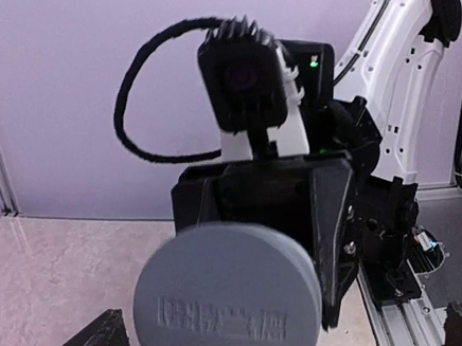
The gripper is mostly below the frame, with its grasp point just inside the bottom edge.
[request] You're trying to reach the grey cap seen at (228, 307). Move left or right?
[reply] left
